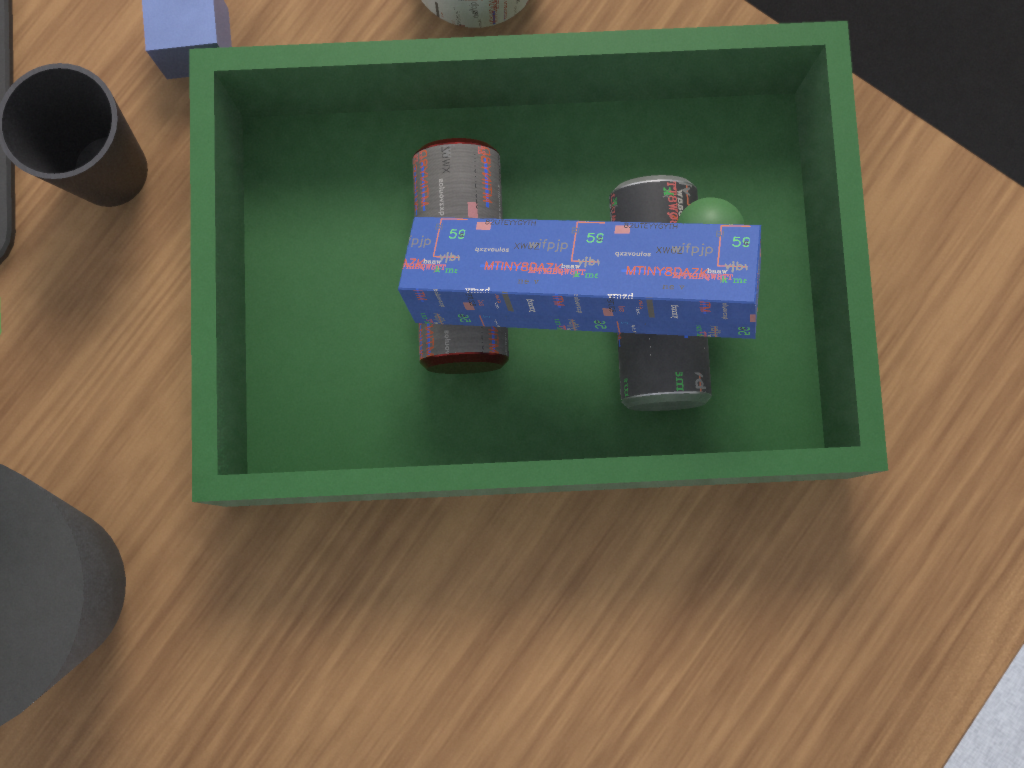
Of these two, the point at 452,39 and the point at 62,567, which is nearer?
the point at 62,567

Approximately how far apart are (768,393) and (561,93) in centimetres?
22.6

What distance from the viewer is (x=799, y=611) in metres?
0.692

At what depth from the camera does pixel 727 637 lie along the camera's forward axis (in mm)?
690

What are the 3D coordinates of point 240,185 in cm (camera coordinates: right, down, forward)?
(-16.9, -12.4, 71.7)

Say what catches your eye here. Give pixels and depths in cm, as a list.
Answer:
- box (584, 275): 60.0 cm

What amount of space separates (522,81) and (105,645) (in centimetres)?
42.1

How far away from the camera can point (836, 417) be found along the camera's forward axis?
675 millimetres

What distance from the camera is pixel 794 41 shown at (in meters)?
0.664

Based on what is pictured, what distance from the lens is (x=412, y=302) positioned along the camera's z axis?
0.629 m

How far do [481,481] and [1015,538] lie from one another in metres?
0.332

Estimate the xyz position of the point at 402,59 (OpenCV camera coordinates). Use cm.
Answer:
(-6.3, -18.7, 66.2)

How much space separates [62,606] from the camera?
0.568 meters

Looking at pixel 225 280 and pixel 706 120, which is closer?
pixel 225 280

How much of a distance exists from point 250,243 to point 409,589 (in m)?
0.237

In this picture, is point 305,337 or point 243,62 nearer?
point 243,62

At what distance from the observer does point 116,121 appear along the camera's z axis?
25.38 inches

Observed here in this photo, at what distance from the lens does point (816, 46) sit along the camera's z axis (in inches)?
26.19
